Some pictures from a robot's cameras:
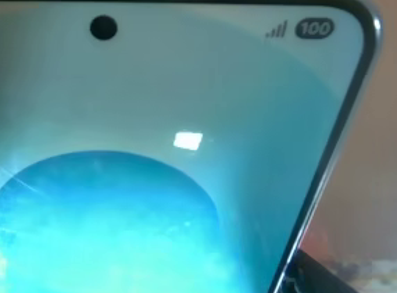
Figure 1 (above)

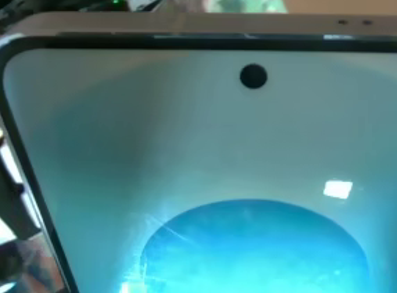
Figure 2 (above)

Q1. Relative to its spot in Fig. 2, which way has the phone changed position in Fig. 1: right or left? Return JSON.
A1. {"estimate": "left"}

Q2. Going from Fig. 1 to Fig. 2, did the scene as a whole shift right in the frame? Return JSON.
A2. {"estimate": "yes"}

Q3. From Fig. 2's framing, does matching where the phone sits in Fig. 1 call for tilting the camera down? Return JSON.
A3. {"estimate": "yes"}

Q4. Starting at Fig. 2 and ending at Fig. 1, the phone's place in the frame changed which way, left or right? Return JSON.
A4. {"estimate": "left"}

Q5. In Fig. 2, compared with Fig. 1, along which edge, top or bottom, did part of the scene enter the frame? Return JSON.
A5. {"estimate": "top"}

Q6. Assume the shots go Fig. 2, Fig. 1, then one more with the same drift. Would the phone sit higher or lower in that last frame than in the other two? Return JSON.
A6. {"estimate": "higher"}

